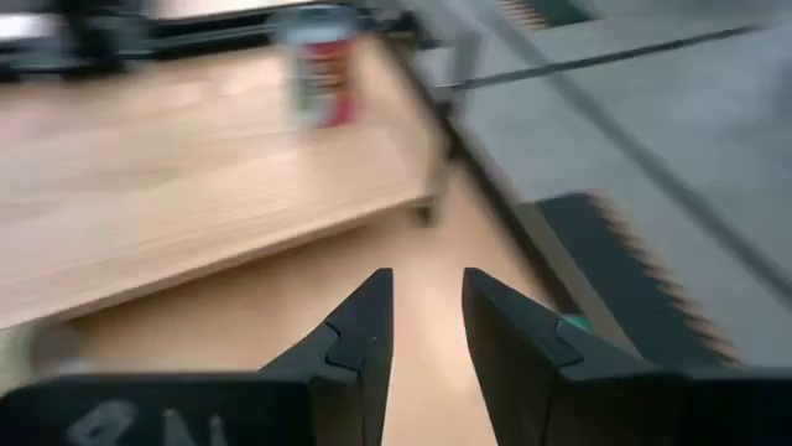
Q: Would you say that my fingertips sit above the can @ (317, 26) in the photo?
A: No.
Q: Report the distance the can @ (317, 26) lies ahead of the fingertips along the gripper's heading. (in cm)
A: 27.3cm forward.
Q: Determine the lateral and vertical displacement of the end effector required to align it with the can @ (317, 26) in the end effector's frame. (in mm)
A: It's 78mm left and 92mm up.
